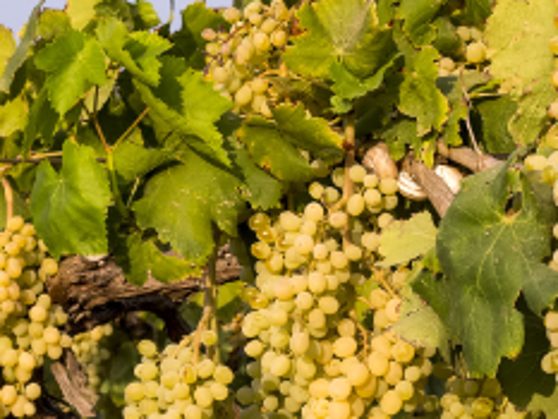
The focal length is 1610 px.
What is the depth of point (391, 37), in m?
1.02
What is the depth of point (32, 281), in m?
1.22
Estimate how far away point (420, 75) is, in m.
1.02
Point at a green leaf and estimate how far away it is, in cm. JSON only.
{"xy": [496, 266], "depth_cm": 90.6}
